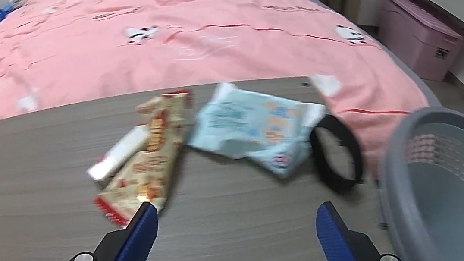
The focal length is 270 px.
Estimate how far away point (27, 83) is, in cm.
41.7
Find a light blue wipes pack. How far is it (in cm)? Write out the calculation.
Location: (268, 130)
Endpoints: (246, 157), (267, 94)
Size in the image = sqrt((267 - 246)^2 + (157 - 94)^2) = 66 px
Physical size: about 5.6 cm
Depth = focal length * physical size / size in the image = 270 * 5.6 / 66 = 22.9 cm
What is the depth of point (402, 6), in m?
1.43
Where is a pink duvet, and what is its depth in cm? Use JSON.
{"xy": [171, 20], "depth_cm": 57.0}
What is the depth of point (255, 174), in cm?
22.2
